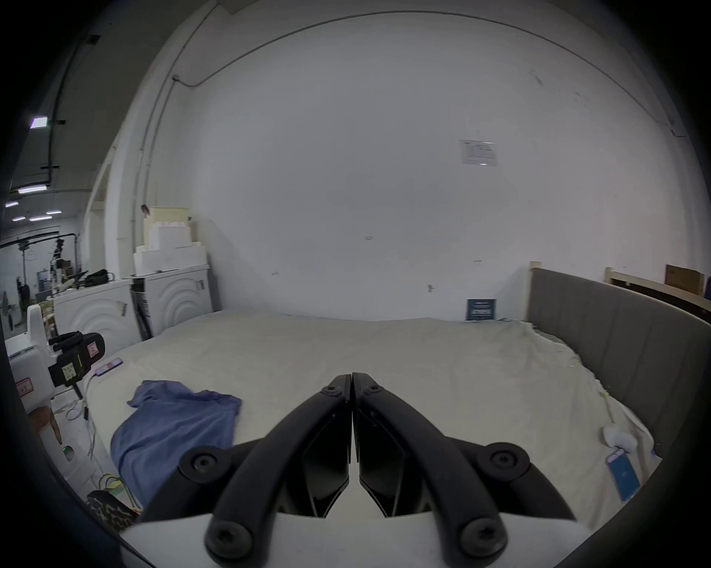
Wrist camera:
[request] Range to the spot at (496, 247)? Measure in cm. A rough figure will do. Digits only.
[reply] 101
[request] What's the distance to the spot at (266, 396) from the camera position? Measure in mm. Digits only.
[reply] 512
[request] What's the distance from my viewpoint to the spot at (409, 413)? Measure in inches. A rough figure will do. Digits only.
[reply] 3
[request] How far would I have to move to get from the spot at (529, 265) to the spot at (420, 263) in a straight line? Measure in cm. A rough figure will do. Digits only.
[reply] 66
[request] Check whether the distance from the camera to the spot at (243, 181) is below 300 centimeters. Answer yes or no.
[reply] yes
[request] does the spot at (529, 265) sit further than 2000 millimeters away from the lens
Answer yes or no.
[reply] no
